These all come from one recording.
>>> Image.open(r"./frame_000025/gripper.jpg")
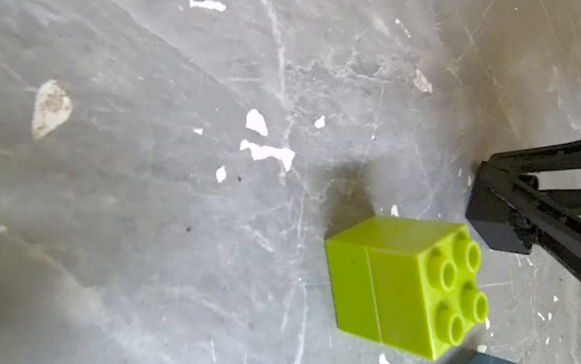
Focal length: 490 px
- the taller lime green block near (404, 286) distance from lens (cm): 16.0
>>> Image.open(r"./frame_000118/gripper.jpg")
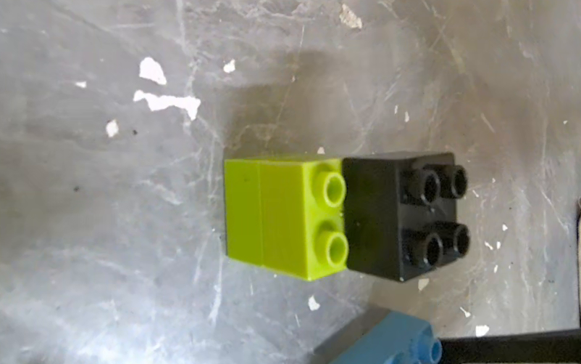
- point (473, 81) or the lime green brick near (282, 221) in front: lime green brick near (282, 221)
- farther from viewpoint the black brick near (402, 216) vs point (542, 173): point (542, 173)
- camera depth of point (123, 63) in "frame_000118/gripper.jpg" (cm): 13.6
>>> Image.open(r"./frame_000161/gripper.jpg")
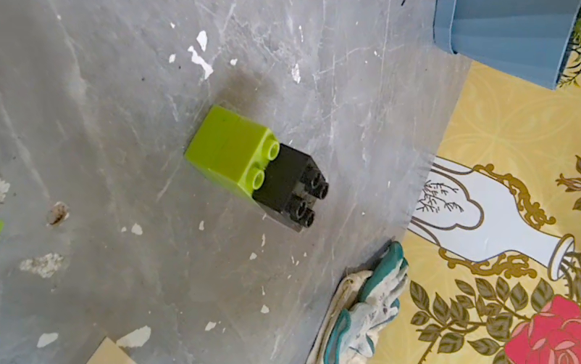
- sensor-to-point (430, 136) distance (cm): 70.1
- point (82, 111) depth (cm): 18.7
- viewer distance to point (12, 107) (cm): 16.0
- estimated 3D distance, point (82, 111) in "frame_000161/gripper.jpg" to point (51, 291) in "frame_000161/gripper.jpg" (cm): 7.6
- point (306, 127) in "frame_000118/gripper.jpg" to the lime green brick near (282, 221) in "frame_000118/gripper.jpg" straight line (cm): 5.9
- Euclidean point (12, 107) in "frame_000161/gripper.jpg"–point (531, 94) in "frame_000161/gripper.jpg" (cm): 80.4
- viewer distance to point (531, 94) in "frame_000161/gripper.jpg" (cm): 80.1
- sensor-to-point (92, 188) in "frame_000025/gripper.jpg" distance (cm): 12.0
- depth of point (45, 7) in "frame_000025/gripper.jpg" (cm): 11.0
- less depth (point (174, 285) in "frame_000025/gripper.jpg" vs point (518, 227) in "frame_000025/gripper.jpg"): point (174, 285) in "frame_000025/gripper.jpg"
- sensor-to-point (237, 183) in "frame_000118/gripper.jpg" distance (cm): 15.9
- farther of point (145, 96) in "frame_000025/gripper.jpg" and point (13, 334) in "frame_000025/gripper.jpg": point (145, 96) in "frame_000025/gripper.jpg"
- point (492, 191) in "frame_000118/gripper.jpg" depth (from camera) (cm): 31.1
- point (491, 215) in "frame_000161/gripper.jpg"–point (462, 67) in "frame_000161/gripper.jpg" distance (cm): 22.4
